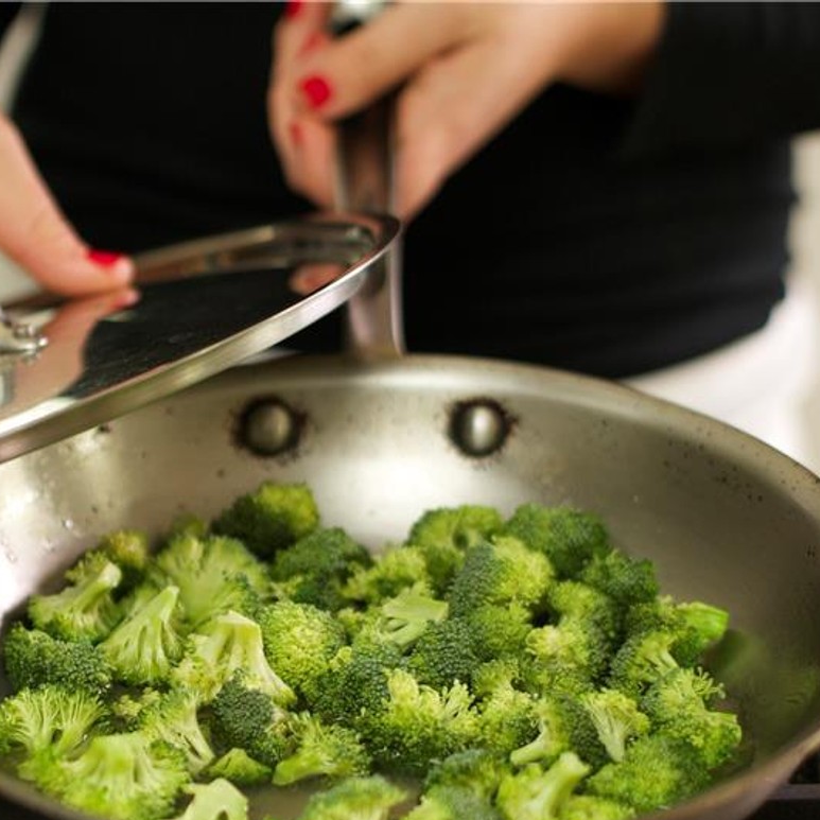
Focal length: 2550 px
how far apart pixel (713, 285) and the broccoli floret at (117, 778)
0.389 m
Which one is farther, camera-wise: the broccoli floret at (117, 778) or pixel (713, 285)?
Pixel (713, 285) is farther.
Tell me the distance from the camera to pixel (701, 367).
Depth: 0.932 m.
In three-dimensional space, how far apart are pixel (442, 710) and pixel (701, 367)?
About 0.315 m apart.
Nearer to camera: pixel (459, 404), or pixel (442, 710)?
Should be pixel (442, 710).
